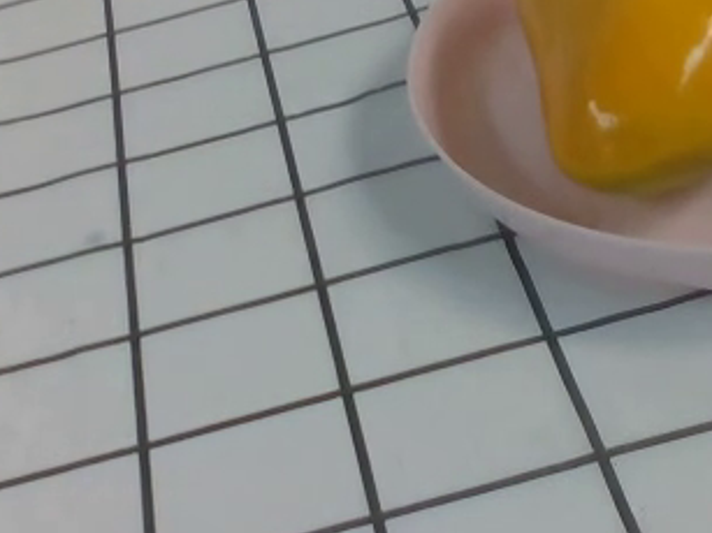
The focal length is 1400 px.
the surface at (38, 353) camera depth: 36 cm.
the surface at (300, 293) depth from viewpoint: 35 cm.
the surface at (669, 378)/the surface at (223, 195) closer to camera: The surface at (669, 378).
